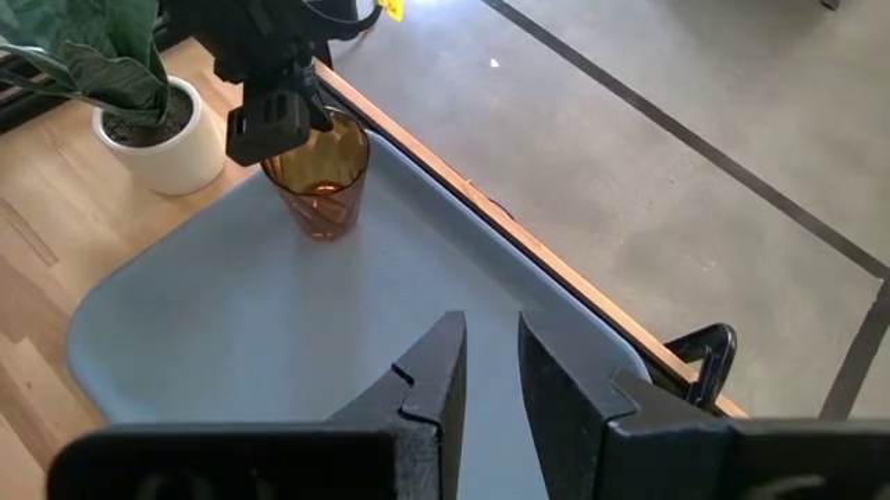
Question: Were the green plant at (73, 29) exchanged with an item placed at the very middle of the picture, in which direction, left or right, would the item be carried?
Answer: Left

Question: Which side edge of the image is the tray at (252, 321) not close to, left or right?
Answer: Right

